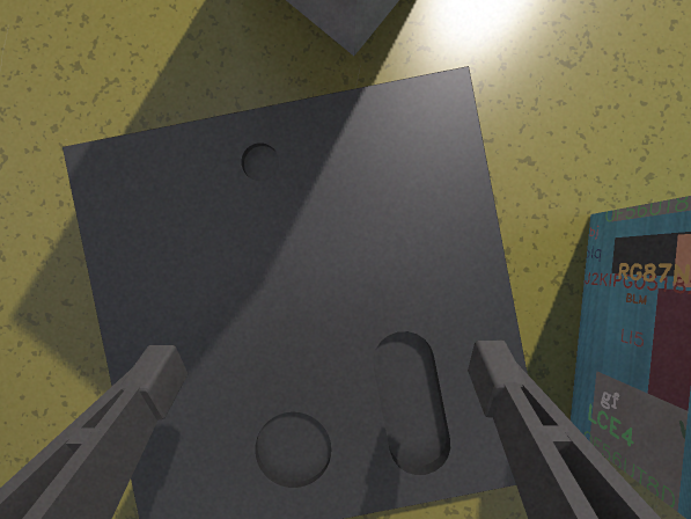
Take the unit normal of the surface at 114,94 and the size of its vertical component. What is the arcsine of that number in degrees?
90 degrees

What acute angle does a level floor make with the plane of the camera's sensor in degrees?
0 degrees

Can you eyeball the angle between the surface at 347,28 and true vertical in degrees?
0 degrees

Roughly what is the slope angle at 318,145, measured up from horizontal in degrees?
0 degrees

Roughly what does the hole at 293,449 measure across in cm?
3 cm

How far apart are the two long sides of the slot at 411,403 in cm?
3 cm

